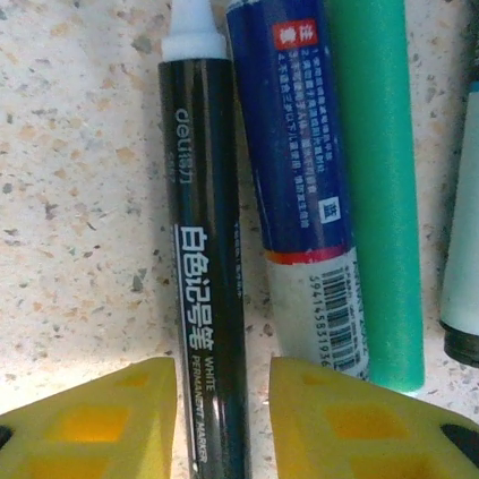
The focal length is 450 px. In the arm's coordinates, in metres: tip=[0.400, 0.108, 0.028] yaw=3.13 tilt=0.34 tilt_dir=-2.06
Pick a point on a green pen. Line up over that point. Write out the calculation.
Green pen: at (368, 165)
Where the gripper would land: (222, 377)
Gap right in the picture ~ 0.031 m
Gap up in the picture ~ 0.044 m
Picture right, in the arm's axes = (cos(yaw), sin(yaw)) = (cos(3.13), sin(3.13)) = (-1.000, 0.012)
Picture up, in the arm's axes = (-sin(yaw), cos(yaw)) = (-0.012, -1.000)
Move = gap right * picture right + gap up * picture up = 0.031 * (-1.000, 0.012) + 0.044 * (-0.012, -1.000) = (-0.032, -0.044) m
Target = tip + move = (0.400, 0.108) + (-0.032, -0.044) = (0.368, 0.064) m
Distance to move = sqrt((-0.032)**2 + (-0.044)**2) = 0.054 m
Lined up before moving (within 0.02 m)? 0.054 >= 0.02, so no
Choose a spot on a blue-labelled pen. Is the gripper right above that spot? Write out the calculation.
Blue-labelled pen: at (289, 143)
Where the gripper would land: (222, 377)
Gap right in the picture ~ 0.012 m
Gap up in the picture ~ 0.049 m
Picture right, in the arm's axes = (cos(yaw), sin(yaw)) = (cos(3.13), sin(3.13)) = (-1.000, 0.012)
Picture up, in the arm's axes = (-sin(yaw), cos(yaw)) = (-0.012, -1.000)
Move = gap right * picture right + gap up * picture up = 0.012 * (-1.000, 0.012) + 0.049 * (-0.012, -1.000) = (-0.013, -0.049) m
Target = tip + move = (0.400, 0.108) + (-0.013, -0.049) = (0.387, 0.059) m
Distance to move = sqrt((-0.013)**2 + (-0.049)**2) = 0.051 m
Lined up (within 0.02 m)? 0.051 >= 0.02, so no
